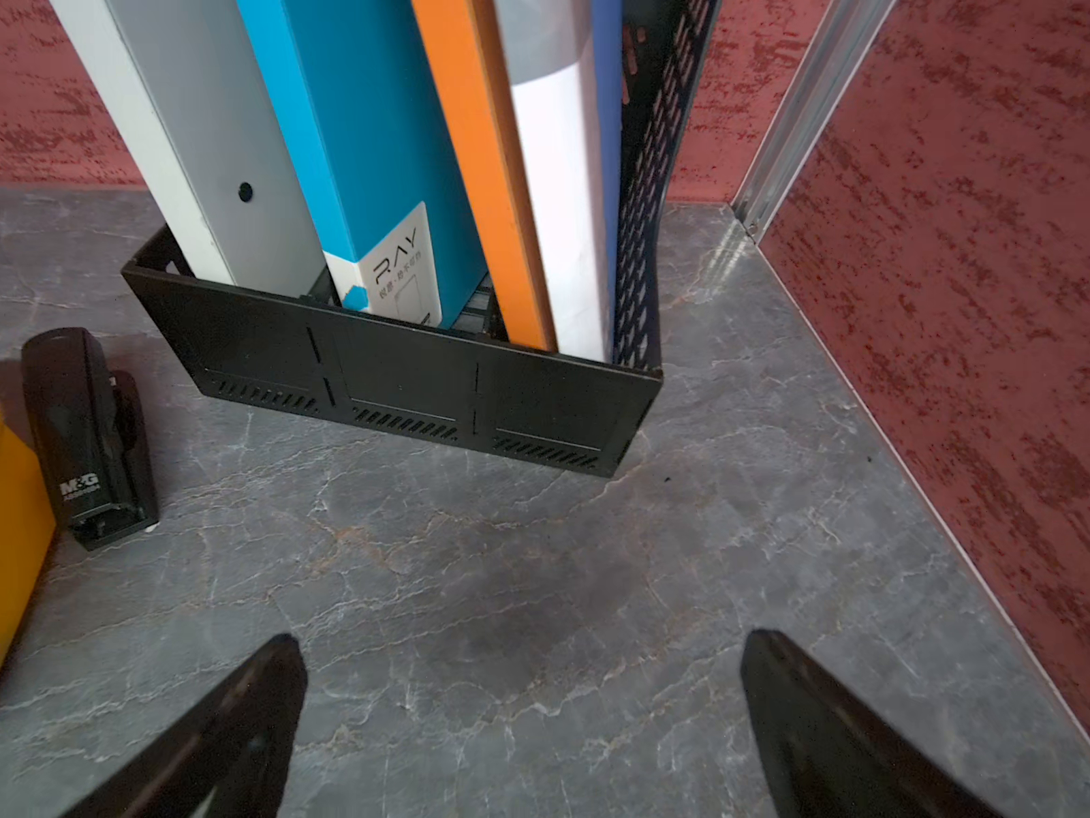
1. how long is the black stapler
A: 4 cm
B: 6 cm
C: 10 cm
C: 10 cm
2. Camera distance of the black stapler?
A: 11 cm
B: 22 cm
B: 22 cm
